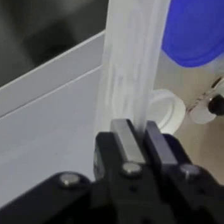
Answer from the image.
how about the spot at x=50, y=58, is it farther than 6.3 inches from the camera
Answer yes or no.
Yes

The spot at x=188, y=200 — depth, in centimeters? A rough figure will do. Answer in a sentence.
The camera is separated from the spot at x=188, y=200 by 12 centimeters.

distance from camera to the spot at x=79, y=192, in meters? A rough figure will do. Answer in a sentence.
Relative to the camera, the spot at x=79, y=192 sits at a depth of 0.12 meters.

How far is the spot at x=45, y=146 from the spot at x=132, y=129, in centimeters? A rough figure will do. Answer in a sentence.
The distance separating the spot at x=45, y=146 and the spot at x=132, y=129 is roughly 22 centimeters.

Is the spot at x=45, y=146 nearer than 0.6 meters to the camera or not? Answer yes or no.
Yes

